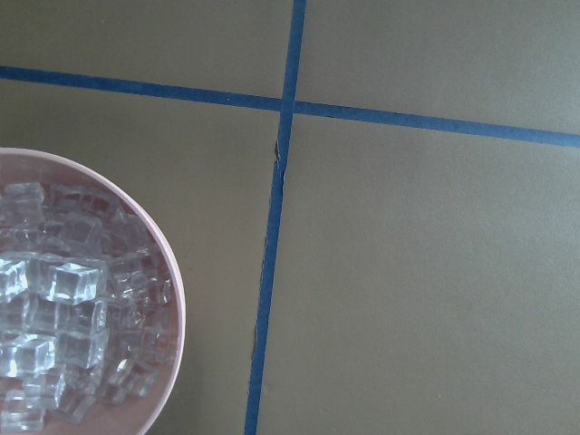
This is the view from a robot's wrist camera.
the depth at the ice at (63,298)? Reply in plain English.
From the lens, the ice at (63,298) is about 11.0 in away.
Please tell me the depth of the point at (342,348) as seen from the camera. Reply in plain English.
From the viewpoint of this photo, the point at (342,348) is 13.5 in away.
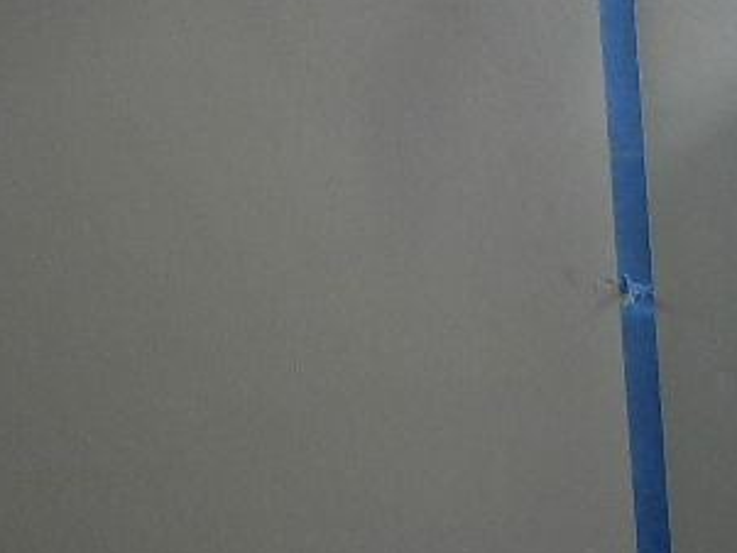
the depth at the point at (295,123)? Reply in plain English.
From the lens, the point at (295,123) is about 12.9 in away.
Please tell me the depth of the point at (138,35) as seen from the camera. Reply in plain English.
From the viewpoint of this photo, the point at (138,35) is 12.8 in away.
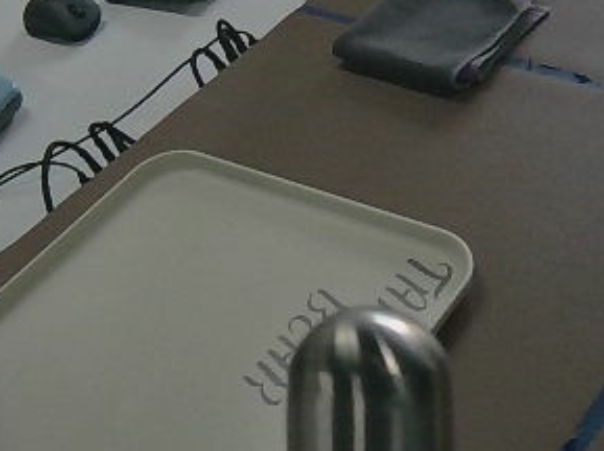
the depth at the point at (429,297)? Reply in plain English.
From the lens, the point at (429,297) is about 21.5 in away.
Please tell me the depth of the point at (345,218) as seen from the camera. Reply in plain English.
From the viewpoint of this photo, the point at (345,218) is 23.9 in away.
